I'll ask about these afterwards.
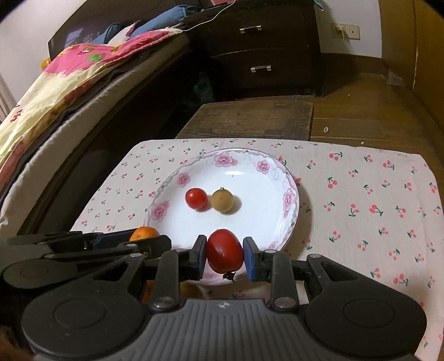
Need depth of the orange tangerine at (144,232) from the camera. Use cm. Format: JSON {"value_cm": 18.1}
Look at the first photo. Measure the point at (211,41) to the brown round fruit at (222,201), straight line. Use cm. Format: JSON {"value_cm": 85.9}
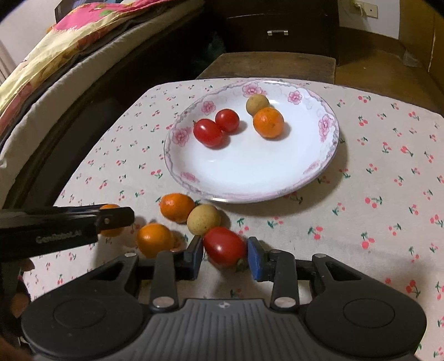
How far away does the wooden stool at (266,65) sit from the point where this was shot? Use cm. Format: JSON {"value_cm": 35.4}
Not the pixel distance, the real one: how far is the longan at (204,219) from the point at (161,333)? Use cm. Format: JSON {"value_cm": 13.2}
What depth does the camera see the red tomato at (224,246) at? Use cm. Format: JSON {"value_cm": 13.5}
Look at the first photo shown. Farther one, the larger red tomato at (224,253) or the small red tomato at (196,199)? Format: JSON {"value": "small red tomato"}
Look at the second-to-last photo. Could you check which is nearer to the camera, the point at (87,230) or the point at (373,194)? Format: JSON {"value": "point at (373,194)"}
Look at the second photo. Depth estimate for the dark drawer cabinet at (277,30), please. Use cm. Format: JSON {"value_cm": 68.6}
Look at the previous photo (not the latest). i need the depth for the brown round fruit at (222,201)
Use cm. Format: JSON {"value_cm": 24.5}
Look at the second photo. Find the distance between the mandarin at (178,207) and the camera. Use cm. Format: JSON {"value_cm": 18.3}
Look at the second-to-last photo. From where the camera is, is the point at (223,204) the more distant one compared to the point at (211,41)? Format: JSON {"value": false}
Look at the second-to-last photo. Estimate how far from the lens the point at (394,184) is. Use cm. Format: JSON {"value_cm": 20.2}
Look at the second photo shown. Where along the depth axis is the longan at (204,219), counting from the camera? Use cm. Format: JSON {"value_cm": 17.4}
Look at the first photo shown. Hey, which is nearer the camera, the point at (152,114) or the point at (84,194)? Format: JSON {"value": "point at (84,194)"}
